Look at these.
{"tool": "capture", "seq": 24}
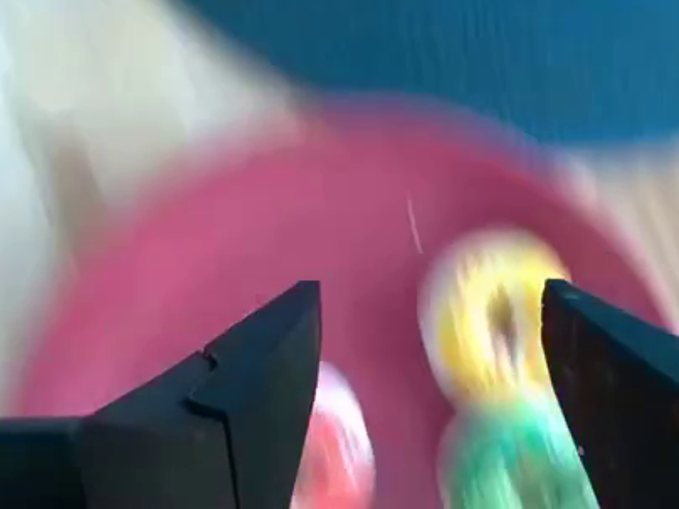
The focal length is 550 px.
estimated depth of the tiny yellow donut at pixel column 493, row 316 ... 15.8 centimetres.
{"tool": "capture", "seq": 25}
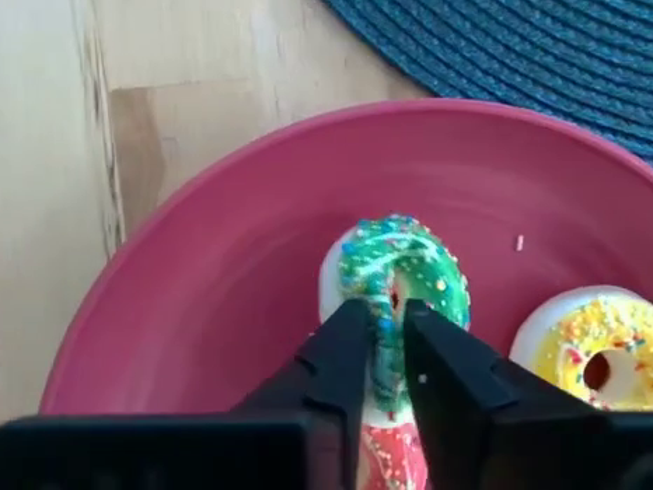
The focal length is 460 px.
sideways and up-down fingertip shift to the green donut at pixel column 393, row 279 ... Right 0.2 centimetres; up 0.8 centimetres.
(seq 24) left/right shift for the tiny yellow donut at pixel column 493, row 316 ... Right 2.2 centimetres.
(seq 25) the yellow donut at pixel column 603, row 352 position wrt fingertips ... Right 5.8 centimetres; down 1.3 centimetres; forward 0.4 centimetres.
